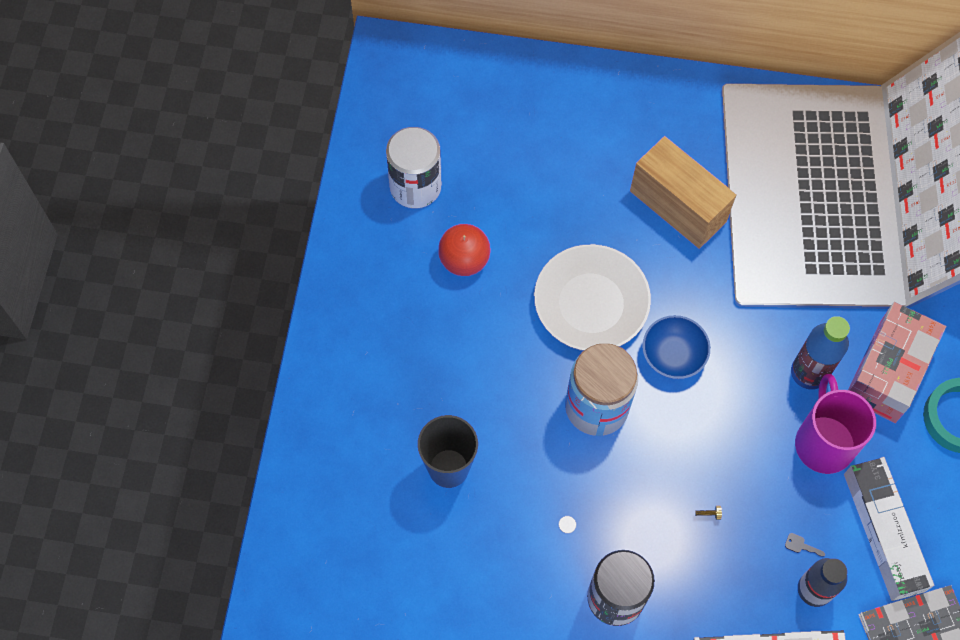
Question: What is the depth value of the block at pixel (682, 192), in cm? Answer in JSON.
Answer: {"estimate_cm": 197}

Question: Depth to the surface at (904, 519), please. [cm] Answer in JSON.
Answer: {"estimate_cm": 184}

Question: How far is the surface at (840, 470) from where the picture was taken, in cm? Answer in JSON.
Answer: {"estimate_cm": 191}

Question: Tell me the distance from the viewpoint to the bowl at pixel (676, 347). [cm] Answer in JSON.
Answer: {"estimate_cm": 197}

